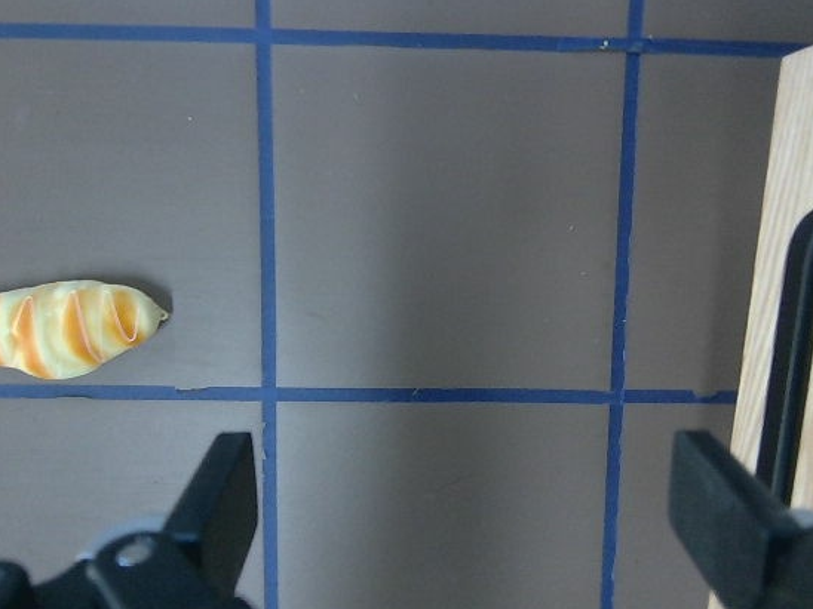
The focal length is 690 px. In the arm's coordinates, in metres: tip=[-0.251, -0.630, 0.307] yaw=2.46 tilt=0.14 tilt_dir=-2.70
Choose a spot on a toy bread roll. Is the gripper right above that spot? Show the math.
Toy bread roll: at (57, 331)
Spot straight below the gripper: (414, 298)
Error right in the image: about -0.220 m
Error up in the image: about -0.011 m
Image right, in the arm's axes = (cos(yaw), sin(yaw)) = (cos(2.46), sin(2.46)) = (-0.777, 0.630)
Image up, in the arm's axes = (-sin(yaw), cos(yaw)) = (-0.630, -0.777)
Move = error right * image right + error up * image up = -0.220 * (-0.777, 0.630) + (-0.011) * (-0.630, -0.777) = (0.178, -0.130) m
New position = tip + move = (-0.251, -0.630) + (0.178, -0.130) = (-0.073, -0.760) m
Length of the move = sqrt(0.178^2 + (-0.130)^2) = 0.220 m
Lined up (within 0.02 m)? 0.220 >= 0.02, so no
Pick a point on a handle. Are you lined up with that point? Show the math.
Handle: at (801, 356)
Spot straight below the gripper: (414, 298)
Error right in the image: about 0.124 m
Error up in the image: about 0.003 m
Image right, in the arm's axes = (cos(yaw), sin(yaw)) = (cos(2.46), sin(2.46)) = (-0.777, 0.630)
Image up, in the arm's axes = (-sin(yaw), cos(yaw)) = (-0.630, -0.777)
Move = error right * image right + error up * image up = 0.124 * (-0.777, 0.630) + 0.003 * (-0.630, -0.777) = (-0.098, 0.076) m
New position = tip + move = (-0.251, -0.630) + (-0.098, 0.076) = (-0.349, -0.554) m
Length of the move = sqrt((-0.098)^2 + 0.076^2) = 0.124 m
Lined up (within 0.02 m)? 0.124 >= 0.02, so no
